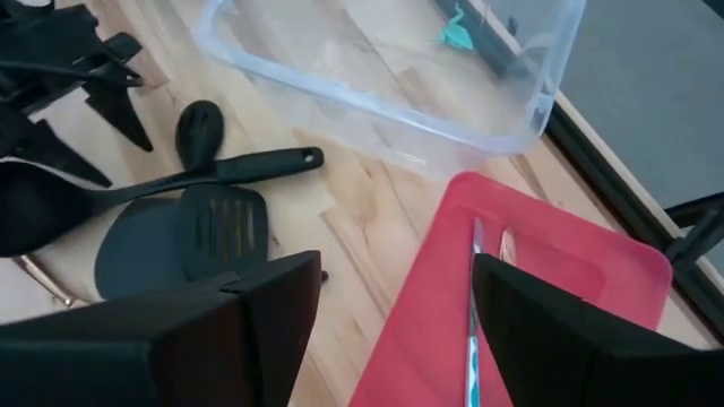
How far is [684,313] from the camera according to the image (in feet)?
1.119

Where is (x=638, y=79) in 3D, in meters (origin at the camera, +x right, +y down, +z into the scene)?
(1.034, -0.473, 1.359)

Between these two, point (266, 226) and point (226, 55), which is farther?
point (266, 226)

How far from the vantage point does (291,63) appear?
0.429m

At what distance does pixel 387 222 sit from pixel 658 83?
1.529m

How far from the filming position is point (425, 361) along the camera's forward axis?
1.116ft

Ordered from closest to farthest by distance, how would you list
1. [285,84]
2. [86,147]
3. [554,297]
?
[554,297] → [285,84] → [86,147]

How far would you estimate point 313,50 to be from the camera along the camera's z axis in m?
0.432

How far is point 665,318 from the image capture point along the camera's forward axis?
34.1 cm

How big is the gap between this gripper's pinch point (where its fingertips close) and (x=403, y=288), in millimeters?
258

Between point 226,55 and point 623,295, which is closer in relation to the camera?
point 226,55

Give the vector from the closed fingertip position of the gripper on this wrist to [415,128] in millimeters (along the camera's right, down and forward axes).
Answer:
(26, -71, 140)

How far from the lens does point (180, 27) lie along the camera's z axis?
44.9cm

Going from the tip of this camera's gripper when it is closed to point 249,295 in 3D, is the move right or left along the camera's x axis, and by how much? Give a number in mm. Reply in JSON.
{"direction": "left", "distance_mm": 30}

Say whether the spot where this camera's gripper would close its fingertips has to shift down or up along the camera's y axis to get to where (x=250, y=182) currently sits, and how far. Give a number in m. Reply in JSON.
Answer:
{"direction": "up", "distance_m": 0.042}

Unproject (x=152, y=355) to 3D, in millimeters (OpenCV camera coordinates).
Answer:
(-20, 15, 36)

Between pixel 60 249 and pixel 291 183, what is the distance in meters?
0.253

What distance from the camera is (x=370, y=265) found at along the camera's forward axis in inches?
14.39

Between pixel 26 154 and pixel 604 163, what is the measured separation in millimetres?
512

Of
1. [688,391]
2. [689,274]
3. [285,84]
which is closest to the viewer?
[688,391]

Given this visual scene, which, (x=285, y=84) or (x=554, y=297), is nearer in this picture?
(x=554, y=297)

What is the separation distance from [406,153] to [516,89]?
0.461 feet

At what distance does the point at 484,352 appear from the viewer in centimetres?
33.7

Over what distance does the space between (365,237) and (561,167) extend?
217mm

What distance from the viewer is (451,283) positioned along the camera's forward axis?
1.172 ft

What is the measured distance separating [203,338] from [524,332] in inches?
2.51

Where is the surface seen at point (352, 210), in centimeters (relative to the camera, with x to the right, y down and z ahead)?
(-1.0, 0.5, 38.0)
